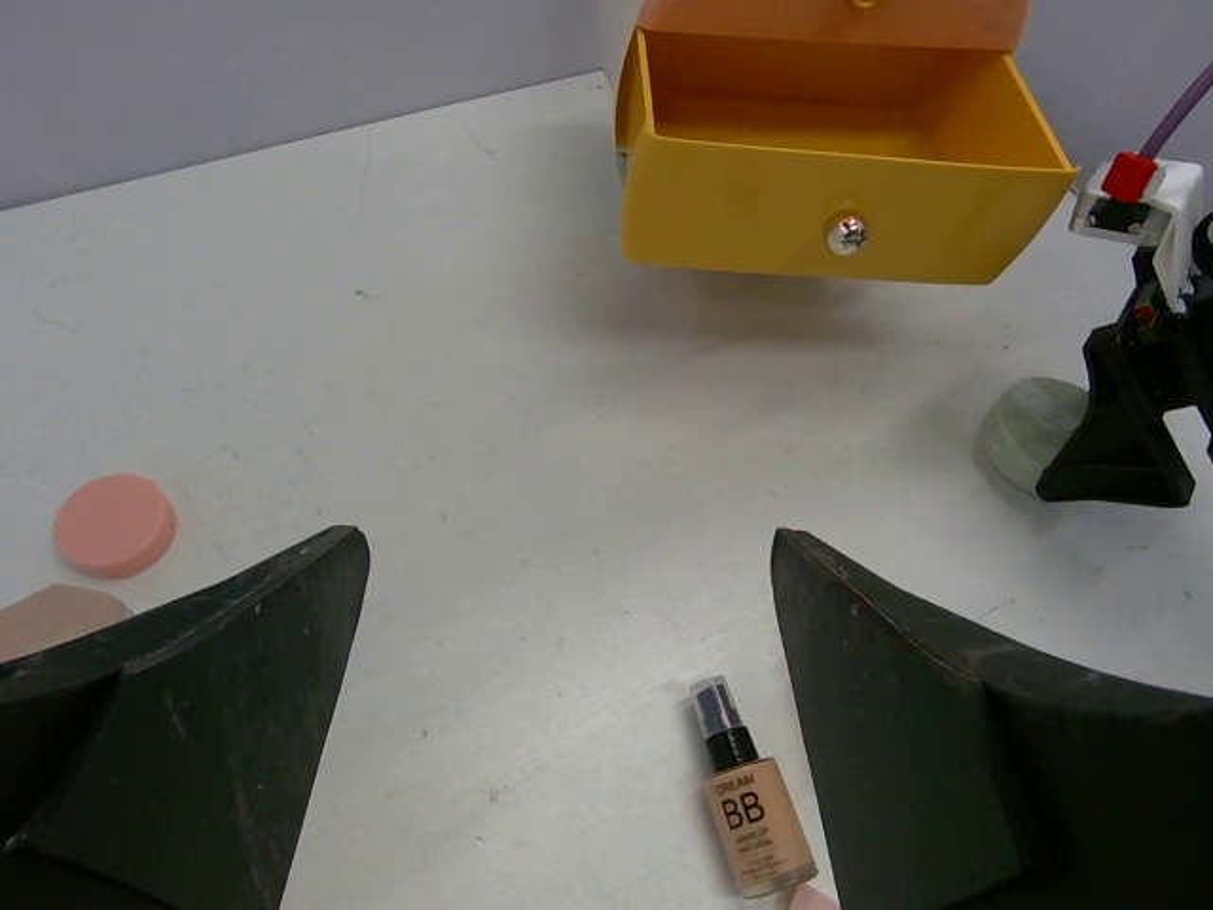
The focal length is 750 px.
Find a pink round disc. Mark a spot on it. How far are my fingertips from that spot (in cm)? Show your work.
Where the fingertips would meet: pixel (565, 546), depth ≈ 14.9 cm
Pink round disc: pixel (116, 526), depth ≈ 38.7 cm
Forward = object depth - fingertip depth = 38.7 - 14.9 = 23.8 cm
Right of the fingertips ≈ -24.4 cm
Down from the fingertips ≈ 1.7 cm
Distance = √(forward² + right² + down²) = √(23.8² + (-24.4)² + 1.7²) = 34.1 cm
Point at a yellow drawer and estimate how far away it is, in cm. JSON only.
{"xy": [861, 124], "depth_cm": 48.7}
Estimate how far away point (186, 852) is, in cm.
8.6
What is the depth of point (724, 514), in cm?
44.5
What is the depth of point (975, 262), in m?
0.41
